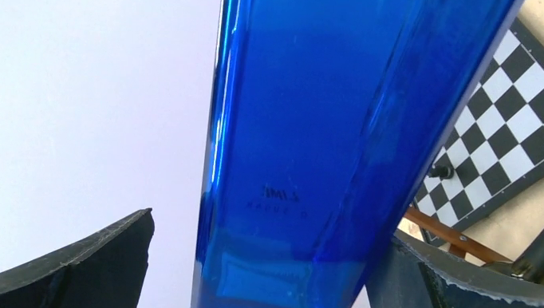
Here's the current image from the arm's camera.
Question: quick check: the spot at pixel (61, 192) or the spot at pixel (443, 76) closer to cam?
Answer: The spot at pixel (443, 76) is closer to the camera.

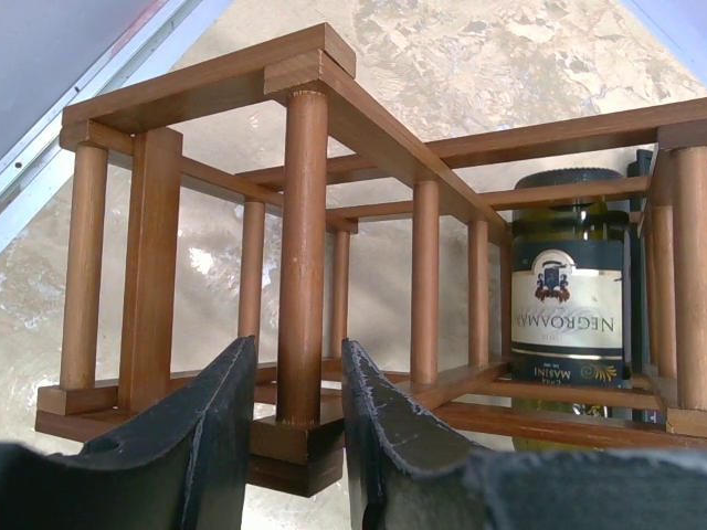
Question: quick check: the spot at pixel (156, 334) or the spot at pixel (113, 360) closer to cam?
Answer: The spot at pixel (156, 334) is closer to the camera.

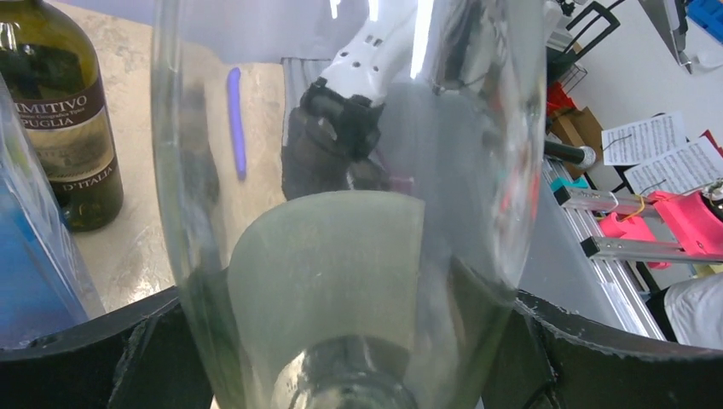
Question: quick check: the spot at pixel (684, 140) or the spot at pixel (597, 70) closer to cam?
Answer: The spot at pixel (684, 140) is closer to the camera.

